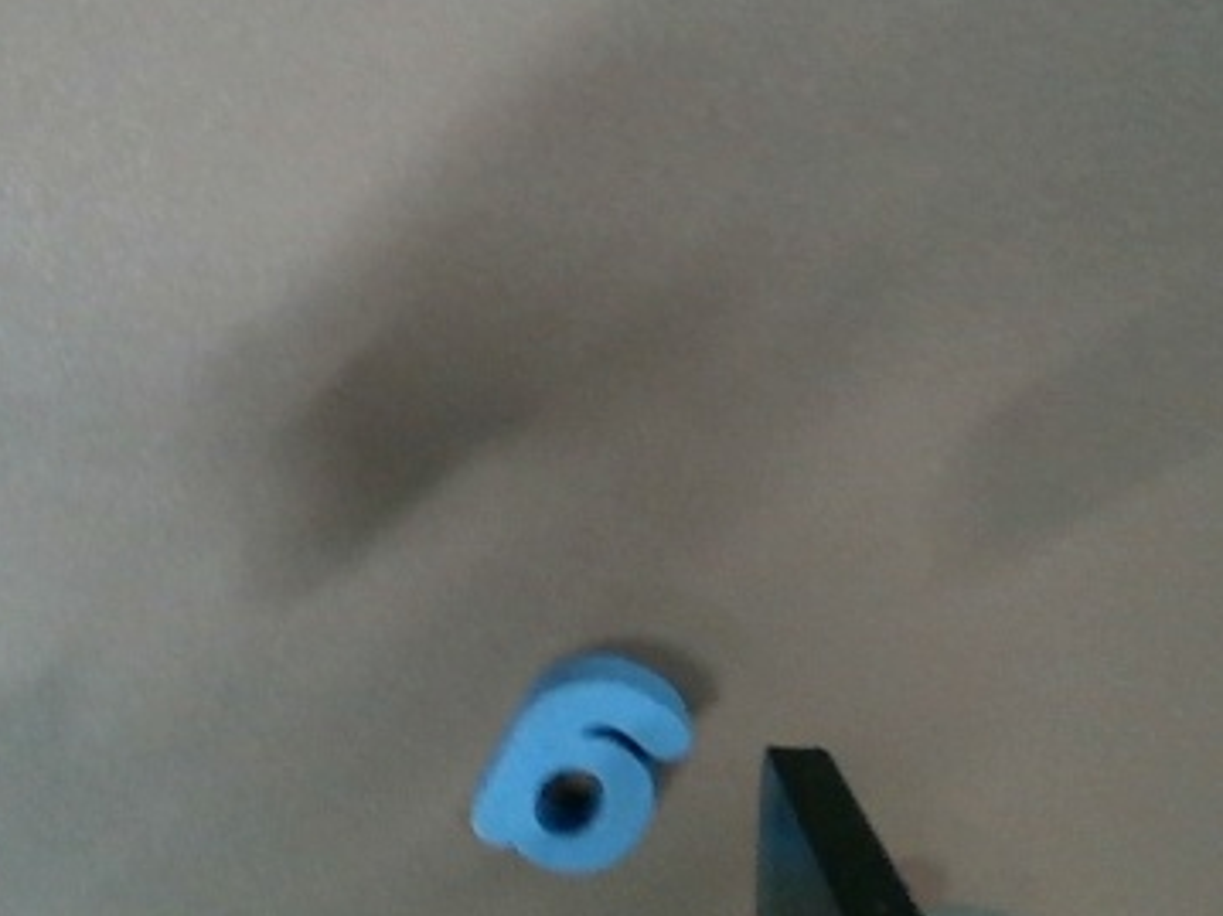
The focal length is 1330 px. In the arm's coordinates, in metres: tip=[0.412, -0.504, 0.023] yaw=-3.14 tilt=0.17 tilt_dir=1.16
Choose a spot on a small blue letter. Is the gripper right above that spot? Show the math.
Small blue letter: pixel (577, 767)
Spot straight below the gripper: (402, 678)
Gap right in the picture ~ 0.026 m
Gap up in the picture ~ -0.010 m
Picture right, in the arm's axes = (cos(yaw), sin(yaw)) = (cos(-3.14), sin(-3.14)) = (-1.000, -0.002)
Picture up, in the arm's axes = (-sin(yaw), cos(yaw)) = (0.002, -1.000)
Move = gap right * picture right + gap up * picture up = 0.026 * (-1.000, -0.002) + (-0.010) * (0.002, -1.000) = (-0.026, 0.010) m
New position = tip + move = (0.412, -0.504) + (-0.026, 0.010) = (0.386, -0.494) m
Length of the move = sqrt((-0.026)**2 + 0.010**2) = 0.028 m
Lined up (within 0.02 m)? 0.028 >= 0.02, so no
